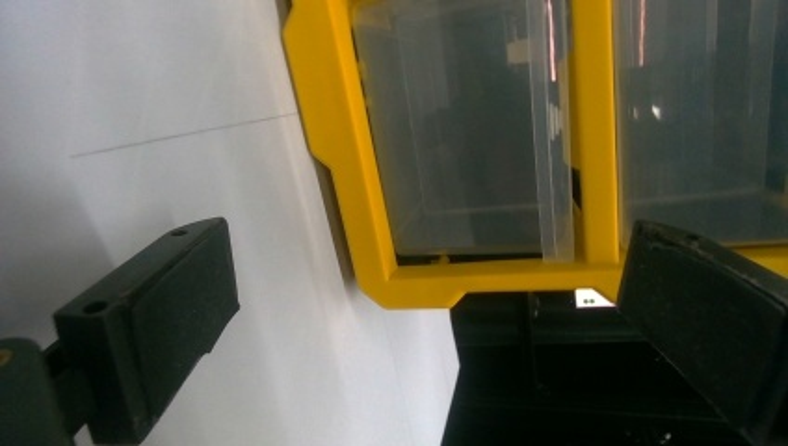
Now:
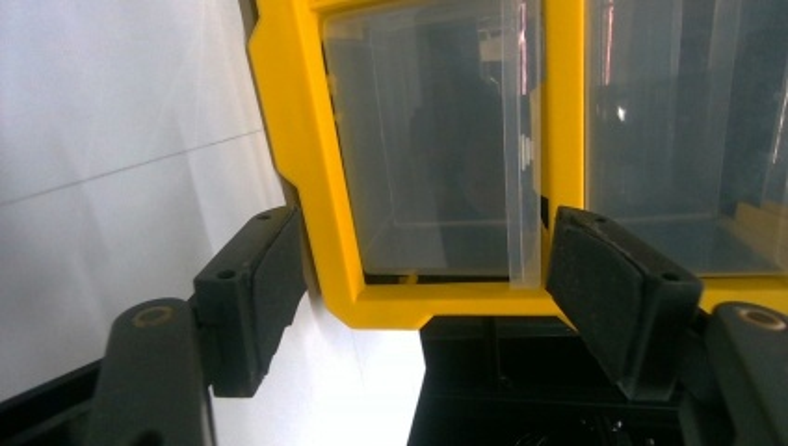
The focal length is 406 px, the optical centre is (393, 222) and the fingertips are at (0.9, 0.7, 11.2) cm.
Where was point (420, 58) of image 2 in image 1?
[447, 45]
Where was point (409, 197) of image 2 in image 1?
[439, 181]
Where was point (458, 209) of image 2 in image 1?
[488, 195]
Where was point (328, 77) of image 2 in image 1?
[358, 62]
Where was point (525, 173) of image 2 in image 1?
[555, 144]
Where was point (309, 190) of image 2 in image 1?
[341, 172]
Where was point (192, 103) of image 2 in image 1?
[232, 83]
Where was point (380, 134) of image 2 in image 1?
[409, 123]
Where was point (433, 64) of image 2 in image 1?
[459, 55]
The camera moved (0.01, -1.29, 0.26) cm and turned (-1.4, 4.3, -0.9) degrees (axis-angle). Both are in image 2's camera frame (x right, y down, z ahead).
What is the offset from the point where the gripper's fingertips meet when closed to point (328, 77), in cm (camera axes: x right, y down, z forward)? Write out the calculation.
In image 1: (358, 62)
Lens distortion: small
Corrected for the turn = (358, 62) rotated by (1.4, -4.3, 0.9) degrees = (329, 48)
Disparity in y = 48 - 77 = -29 px
Pixels from centre = 48 - 222 = -174 px
Depth = (focal length * move down - pixels from centre * move ahead) / disparity = (406 * (-1.29) - (-174) * 0.26) / (-29) = (-523.74 - (-45.24)) / (-29) = -478.5 / (-29) = 16.5 cm
Right of the camera = (x - centre x) * depth / focal length = (328 - 393) * 16.5 / 406 = -2.6 cm
Down from the camera = (y - centre y) * depth / focal length = (77 - 222) * 16.5 / 406 = -5.9 cm
Offset = (right, down, depth) - fingertips = (-2.6, -5.9, 16.5) - (0.9, 0.7, 11.2) = (-3.5, -6.6, 5.3) cm
If I closed now, would that point be between the fingertips? no
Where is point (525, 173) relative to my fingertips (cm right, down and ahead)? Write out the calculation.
In image 1: (555, 144)
Lens distortion: small
Corrected for the turn = (555, 144) rotated by (1.4, -4.3, 0.9) degrees = (523, 138)
Disparity in y = 138 - 173 = -35 px
Pixels from centre = 138 - 222 = -84 px
Depth = (focal length * move down - pixels from centre * move ahead) / disparity = (406 * (-1.29) - (-84) * 0.26) / (-35) = (-523.74 - (-21.84)) / (-35) = -501.9 / (-35) = 14.3 cm
Right of the camera = (x - centre x) * depth / focal length = (525 - 393) * 14.3 / 406 = 4.6 cm
Down from the camera = (y - centre y) * depth / focal length = (173 - 222) * 14.3 / 406 = -1.7 cm
Offset = (right, down, depth) - fingertips = (4.6, -1.7, 14.3) - (0.9, 0.7, 11.2) = (3.7, -2.4, 3.1) cm
If I closed now, would that point be between the fingertips? no
